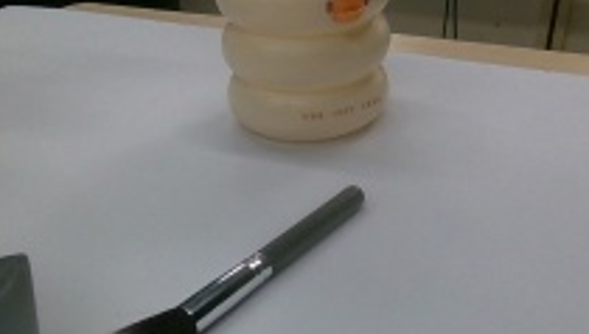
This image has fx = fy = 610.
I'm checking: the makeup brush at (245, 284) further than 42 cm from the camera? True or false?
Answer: False
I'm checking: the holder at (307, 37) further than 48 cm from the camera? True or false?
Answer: False
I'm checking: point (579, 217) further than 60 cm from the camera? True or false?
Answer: False
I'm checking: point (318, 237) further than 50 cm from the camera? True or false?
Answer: False
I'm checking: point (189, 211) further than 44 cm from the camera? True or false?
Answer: False
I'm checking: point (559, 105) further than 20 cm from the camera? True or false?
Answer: True
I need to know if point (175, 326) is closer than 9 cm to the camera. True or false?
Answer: False
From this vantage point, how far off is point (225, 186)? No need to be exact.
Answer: About 34 cm
